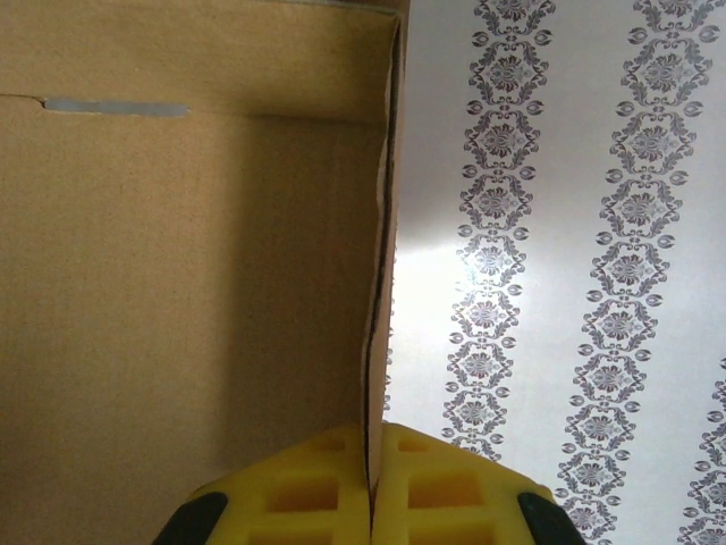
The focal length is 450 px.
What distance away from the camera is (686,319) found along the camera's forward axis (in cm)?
43.8

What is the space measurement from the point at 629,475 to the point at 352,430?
0.536m

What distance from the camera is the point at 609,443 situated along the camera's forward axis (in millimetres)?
486

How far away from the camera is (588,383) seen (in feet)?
1.555

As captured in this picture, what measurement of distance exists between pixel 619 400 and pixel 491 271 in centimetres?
19.6

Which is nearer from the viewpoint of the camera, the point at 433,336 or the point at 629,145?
the point at 629,145

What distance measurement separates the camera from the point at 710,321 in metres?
0.434

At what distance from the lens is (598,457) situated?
49.3cm

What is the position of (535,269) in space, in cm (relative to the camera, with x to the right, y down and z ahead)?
(17.6, -0.8, 45.4)

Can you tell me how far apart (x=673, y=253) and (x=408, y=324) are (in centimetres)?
26.8

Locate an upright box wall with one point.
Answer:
(194,285)

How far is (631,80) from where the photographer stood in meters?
0.394

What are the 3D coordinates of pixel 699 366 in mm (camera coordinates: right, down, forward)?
(341, 90, 447)

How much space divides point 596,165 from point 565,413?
265 millimetres

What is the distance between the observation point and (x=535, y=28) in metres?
0.398

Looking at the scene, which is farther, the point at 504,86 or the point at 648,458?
the point at 648,458

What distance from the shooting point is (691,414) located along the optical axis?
461 mm

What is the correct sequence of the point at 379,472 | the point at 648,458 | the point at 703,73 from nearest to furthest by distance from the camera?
1. the point at 379,472
2. the point at 703,73
3. the point at 648,458
